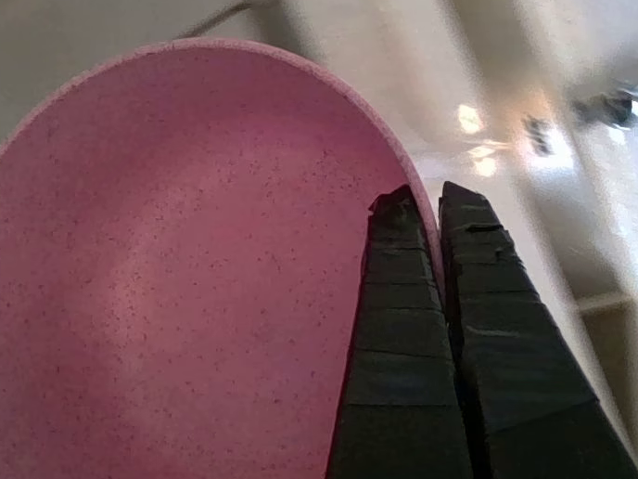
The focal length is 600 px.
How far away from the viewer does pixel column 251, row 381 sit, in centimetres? approximately 17.6 centimetres
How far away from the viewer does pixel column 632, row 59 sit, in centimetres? approximately 75.9 centimetres
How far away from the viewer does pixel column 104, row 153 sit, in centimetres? approximately 17.6 centimetres
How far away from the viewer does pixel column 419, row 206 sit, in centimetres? approximately 12.4 centimetres
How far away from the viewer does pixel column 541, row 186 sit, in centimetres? approximately 75.4 centimetres
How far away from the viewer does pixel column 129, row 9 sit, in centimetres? approximately 30.7 centimetres
